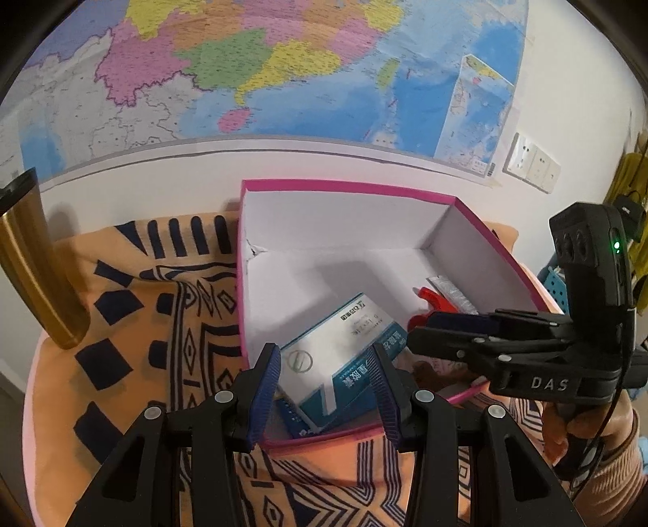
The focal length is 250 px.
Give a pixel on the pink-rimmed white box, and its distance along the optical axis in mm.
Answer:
(344, 189), 271 mm

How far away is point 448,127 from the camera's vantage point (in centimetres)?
27.4

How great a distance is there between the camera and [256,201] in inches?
10.02

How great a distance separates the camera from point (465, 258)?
1.014 ft

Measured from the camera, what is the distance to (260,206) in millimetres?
261

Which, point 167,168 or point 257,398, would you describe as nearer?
point 257,398

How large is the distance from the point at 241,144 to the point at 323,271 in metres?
0.185

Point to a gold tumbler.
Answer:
(33,267)

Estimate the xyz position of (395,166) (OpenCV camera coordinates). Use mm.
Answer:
(98, -164, 310)

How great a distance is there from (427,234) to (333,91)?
0.247 m

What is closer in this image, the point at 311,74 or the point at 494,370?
the point at 494,370

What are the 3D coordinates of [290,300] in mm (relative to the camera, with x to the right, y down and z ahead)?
(-37, 18, 272)

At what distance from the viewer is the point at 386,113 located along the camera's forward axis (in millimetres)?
250

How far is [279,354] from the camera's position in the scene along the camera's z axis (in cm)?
11.7

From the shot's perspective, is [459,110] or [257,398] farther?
[459,110]

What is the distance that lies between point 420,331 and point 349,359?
0.063 metres

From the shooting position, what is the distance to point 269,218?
0.276 m

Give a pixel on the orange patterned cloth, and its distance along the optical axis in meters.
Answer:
(162, 307), 0.240 meters

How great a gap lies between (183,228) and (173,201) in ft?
0.147

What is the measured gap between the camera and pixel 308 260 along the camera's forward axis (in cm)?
31.7
